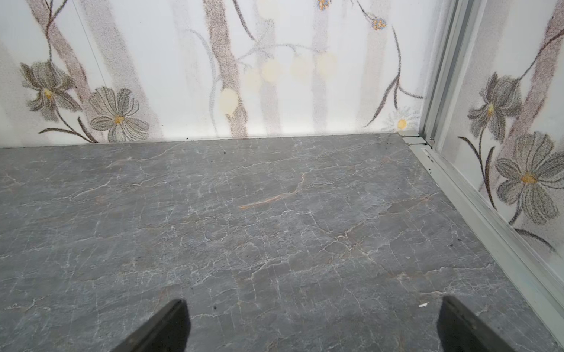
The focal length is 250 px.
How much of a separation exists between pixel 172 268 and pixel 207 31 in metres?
0.334

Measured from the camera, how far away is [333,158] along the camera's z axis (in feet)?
1.391

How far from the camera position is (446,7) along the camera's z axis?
0.386 m

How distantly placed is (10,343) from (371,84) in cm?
52.2

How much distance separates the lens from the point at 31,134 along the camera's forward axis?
1.620 ft

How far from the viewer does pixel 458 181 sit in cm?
37.1

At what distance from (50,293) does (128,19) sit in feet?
1.170

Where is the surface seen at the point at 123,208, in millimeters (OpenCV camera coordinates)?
(-203, 39, 353)

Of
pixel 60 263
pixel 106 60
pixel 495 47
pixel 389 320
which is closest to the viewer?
pixel 389 320

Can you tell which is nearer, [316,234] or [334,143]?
[316,234]

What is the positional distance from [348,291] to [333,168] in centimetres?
20.4

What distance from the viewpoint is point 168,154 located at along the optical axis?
1.508 feet

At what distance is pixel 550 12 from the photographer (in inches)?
9.86

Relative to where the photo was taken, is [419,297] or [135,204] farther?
[135,204]

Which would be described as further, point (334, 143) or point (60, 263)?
point (334, 143)

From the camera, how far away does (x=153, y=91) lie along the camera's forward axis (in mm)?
456

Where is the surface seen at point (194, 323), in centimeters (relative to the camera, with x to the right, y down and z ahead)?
(-7.3, 11.7, 22.5)

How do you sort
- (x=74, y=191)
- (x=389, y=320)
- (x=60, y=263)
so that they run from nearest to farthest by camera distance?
1. (x=389, y=320)
2. (x=60, y=263)
3. (x=74, y=191)

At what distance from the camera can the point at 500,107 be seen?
1.039ft

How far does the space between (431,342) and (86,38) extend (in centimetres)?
57.6

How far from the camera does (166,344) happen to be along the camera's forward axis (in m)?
0.090

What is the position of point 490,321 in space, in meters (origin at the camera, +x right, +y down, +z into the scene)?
(0.180, 0.117, 0.201)

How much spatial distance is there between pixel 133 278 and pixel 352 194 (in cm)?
26.7
